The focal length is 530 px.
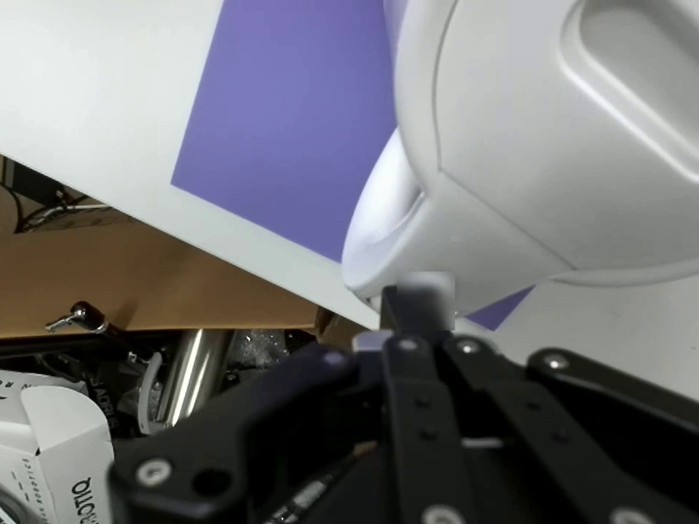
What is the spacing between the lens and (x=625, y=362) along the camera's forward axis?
41.2cm

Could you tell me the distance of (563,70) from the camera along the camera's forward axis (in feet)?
0.41

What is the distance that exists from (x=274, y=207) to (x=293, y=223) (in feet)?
0.06

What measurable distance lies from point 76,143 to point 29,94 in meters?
0.04

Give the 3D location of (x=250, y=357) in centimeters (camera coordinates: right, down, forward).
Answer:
(-17.5, 16.9, 92.9)

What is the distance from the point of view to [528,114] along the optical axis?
0.13 m

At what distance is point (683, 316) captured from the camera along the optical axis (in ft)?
1.25

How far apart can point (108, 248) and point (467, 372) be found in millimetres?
967

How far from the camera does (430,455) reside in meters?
0.08

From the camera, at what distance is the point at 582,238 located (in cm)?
15.3

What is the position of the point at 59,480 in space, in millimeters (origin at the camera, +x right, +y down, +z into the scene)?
(-469, 354, 832)

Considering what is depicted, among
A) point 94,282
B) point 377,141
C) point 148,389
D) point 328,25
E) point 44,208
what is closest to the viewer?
point 328,25

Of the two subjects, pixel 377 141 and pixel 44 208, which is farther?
pixel 44 208

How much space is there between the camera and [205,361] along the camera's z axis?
0.82 m

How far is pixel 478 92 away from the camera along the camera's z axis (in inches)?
5.23

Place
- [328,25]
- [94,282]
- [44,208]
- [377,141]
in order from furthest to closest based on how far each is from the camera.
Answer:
[44,208]
[94,282]
[377,141]
[328,25]

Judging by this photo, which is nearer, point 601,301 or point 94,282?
point 601,301

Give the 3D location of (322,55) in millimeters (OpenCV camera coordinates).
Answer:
(-16, -119, 308)

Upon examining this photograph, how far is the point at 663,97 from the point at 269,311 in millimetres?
685

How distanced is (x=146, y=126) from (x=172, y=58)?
0.05 meters

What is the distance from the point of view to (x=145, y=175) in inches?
14.39

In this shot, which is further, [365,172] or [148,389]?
[148,389]

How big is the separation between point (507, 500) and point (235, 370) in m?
0.89
